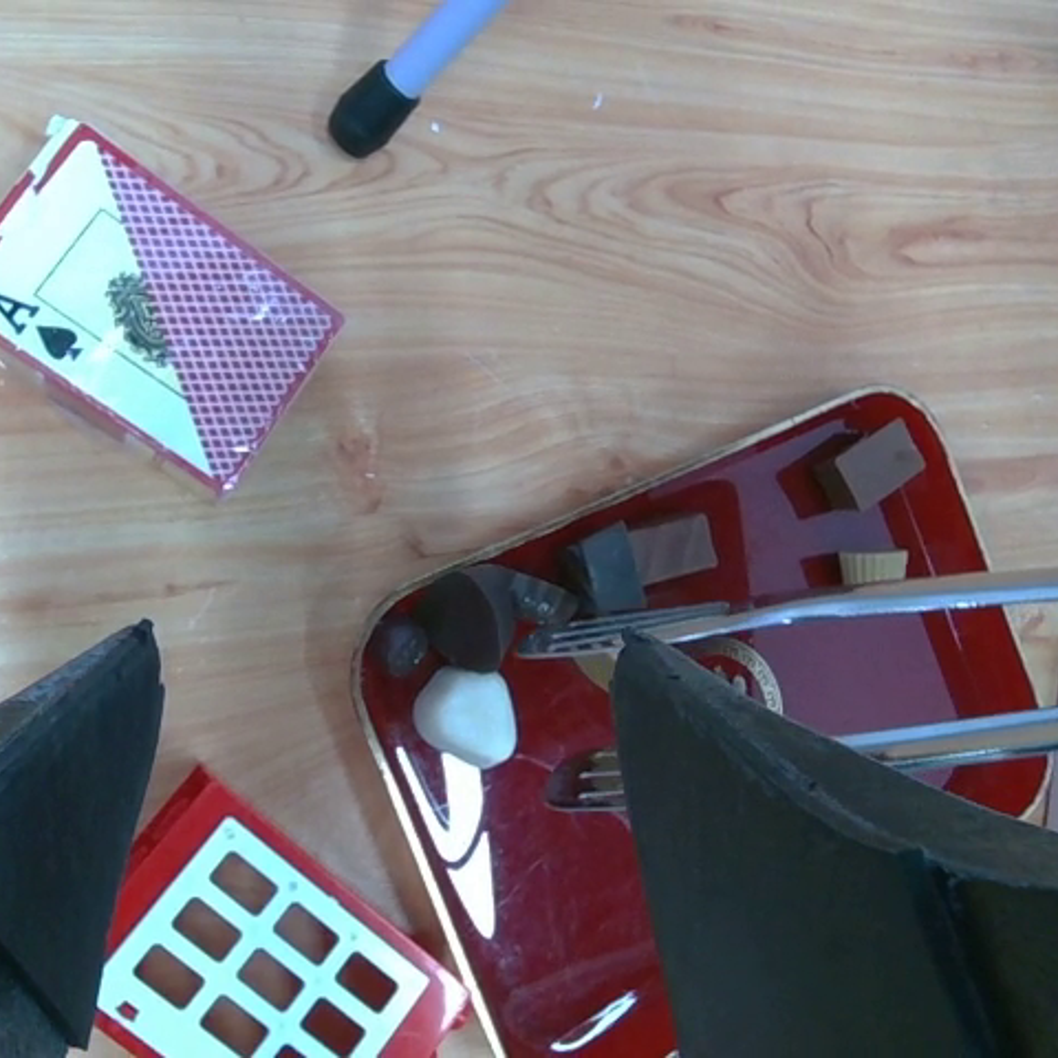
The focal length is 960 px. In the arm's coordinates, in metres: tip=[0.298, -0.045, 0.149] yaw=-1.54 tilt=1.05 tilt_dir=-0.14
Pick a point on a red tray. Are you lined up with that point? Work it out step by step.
Red tray: pixel (530, 869)
Spot straight below the gripper: (252, 656)
Error right in the picture ~ 0.088 m
Error up in the picture ~ -0.066 m
Picture right, in the arm's axes = (cos(yaw), sin(yaw)) = (cos(-1.54), sin(-1.54)) = (0.031, -1.000)
Picture up, in the arm's axes = (-sin(yaw), cos(yaw)) = (1.000, 0.031)
Move = error right * picture right + error up * picture up = 0.088 * (0.031, -1.000) + (-0.066) * (1.000, 0.031) = (-0.063, -0.090) m
New position = tip + move = (0.298, -0.045) + (-0.063, -0.090) = (0.235, -0.135) m
Length of the move = sqrt((-0.063)**2 + (-0.090)**2) = 0.110 m
Lined up (within 0.02 m)? 0.110 >= 0.02, so no
